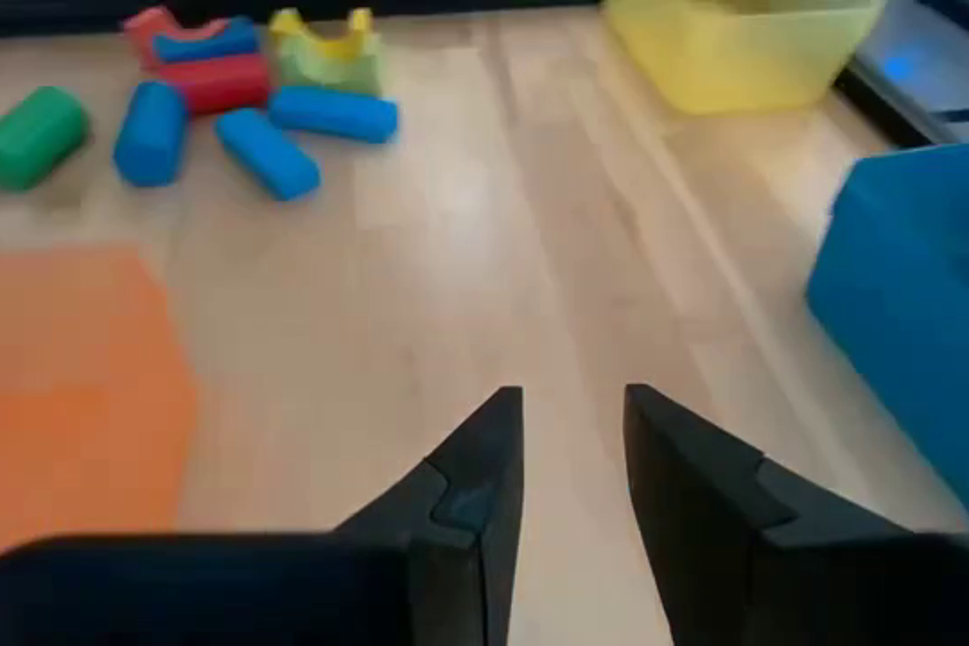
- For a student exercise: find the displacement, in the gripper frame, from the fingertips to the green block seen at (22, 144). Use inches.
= left 10.6, then up 1.4, then forward 8.8
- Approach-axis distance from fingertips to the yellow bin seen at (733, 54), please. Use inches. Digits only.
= 11.3
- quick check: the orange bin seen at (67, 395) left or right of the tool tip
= left
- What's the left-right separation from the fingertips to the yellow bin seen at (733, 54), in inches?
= right 4.8
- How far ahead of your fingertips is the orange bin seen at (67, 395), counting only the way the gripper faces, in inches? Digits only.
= 4.5
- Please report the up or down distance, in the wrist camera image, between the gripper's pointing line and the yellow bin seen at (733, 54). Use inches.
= up 3.3
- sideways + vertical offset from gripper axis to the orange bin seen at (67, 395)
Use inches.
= left 7.6, then down 2.2
